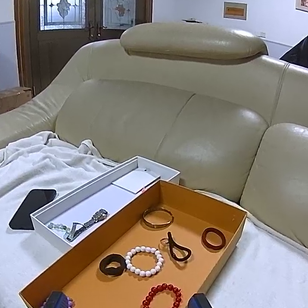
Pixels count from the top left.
How much distance separates the camera from the surface at 96,19? Answer: The surface at 96,19 appears at a camera distance of 3255 millimeters.
Please compute the straight-line distance between the orange tray near 232,221 and the surface at 9,63. Answer: Measured point to point, the orange tray near 232,221 and the surface at 9,63 are 2837 millimeters apart.
Which is closer: the surface at 291,122, the orange tray near 232,221? Answer: The nearer to the camera, of the surface at 291,122 and the orange tray near 232,221, is the orange tray near 232,221.
What is the depth value of the surface at 274,151? Answer: The image puts the surface at 274,151 at a depth of 611 millimeters.
is the surface at 74,211 closer than 1000 millimeters to the camera
Yes or no? Answer: yes
